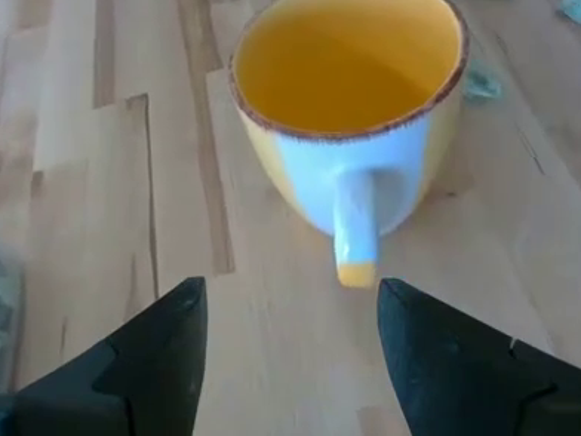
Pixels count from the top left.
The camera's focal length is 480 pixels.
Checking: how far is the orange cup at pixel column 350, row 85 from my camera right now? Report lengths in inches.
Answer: Estimated at 8.8 inches.
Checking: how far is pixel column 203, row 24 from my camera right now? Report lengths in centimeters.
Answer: Pixel column 203, row 24 sits about 36.2 centimeters away.
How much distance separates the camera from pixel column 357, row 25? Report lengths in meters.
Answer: It's 0.209 meters away.
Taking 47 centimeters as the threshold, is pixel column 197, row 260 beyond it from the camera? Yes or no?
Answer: no
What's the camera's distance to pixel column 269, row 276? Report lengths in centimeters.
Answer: Its depth is about 25.0 centimeters.
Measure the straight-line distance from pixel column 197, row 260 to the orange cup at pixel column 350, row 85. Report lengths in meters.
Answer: They're about 0.121 meters apart.
